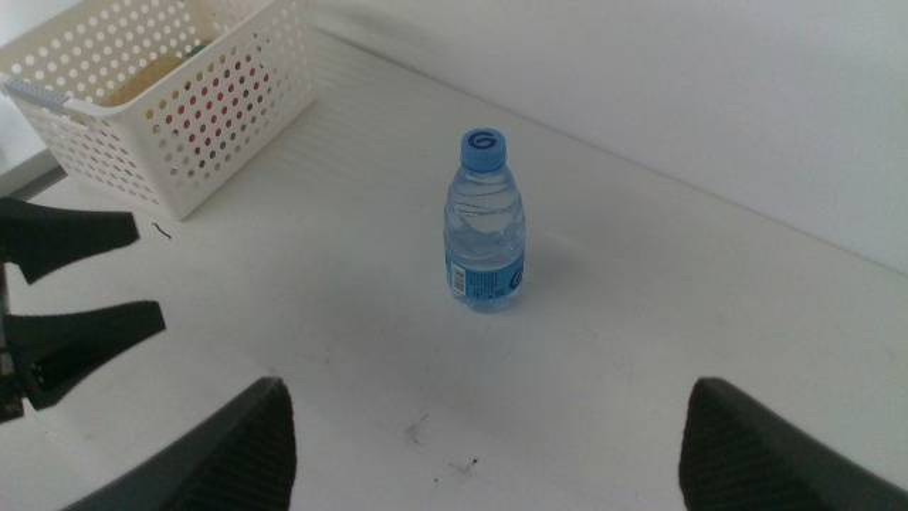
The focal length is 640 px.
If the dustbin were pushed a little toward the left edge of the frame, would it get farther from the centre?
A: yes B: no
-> A: yes
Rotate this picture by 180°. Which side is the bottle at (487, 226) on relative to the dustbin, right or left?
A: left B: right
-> A: left
